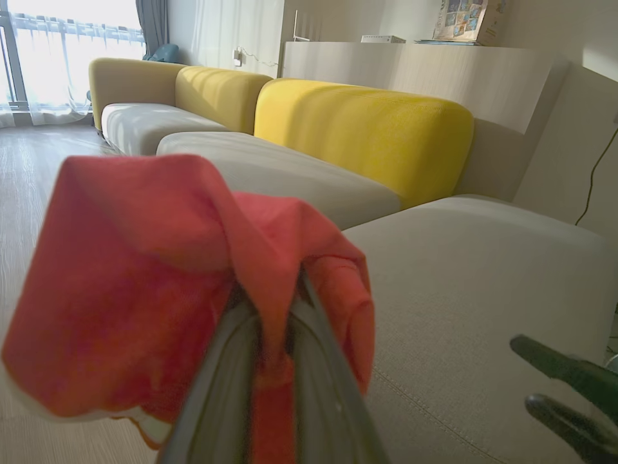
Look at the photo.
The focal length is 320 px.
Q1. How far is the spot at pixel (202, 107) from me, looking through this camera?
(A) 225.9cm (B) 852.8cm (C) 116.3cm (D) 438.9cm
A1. A

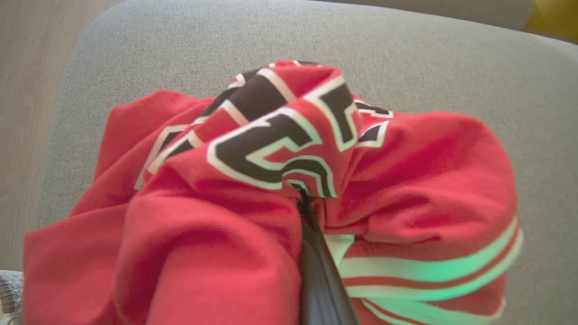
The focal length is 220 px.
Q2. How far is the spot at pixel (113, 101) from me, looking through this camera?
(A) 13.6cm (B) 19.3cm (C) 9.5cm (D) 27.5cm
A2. B

